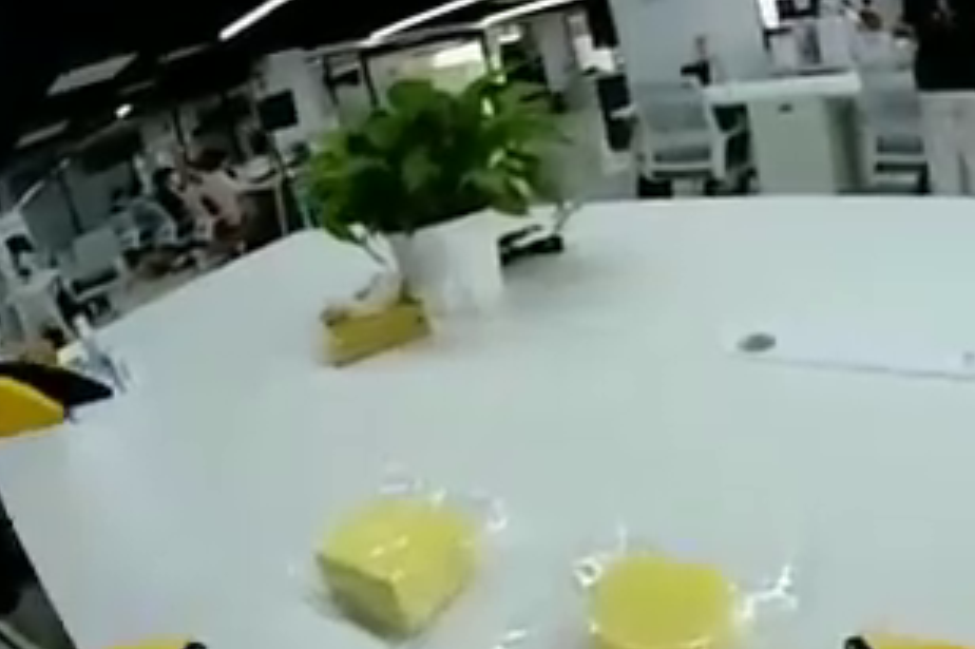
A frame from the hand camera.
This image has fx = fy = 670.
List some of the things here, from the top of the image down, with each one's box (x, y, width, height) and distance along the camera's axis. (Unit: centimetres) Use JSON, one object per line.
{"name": "office chair", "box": [858, 66, 70, 124], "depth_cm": 269.7}
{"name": "green potted plant", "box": [307, 73, 253, 240], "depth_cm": 78.1}
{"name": "office chair", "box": [633, 79, 117, 117], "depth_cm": 343.7}
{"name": "yellow box", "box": [323, 301, 108, 66], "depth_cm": 83.2}
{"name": "yellow square sponge", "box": [317, 497, 161, 139], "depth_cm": 39.0}

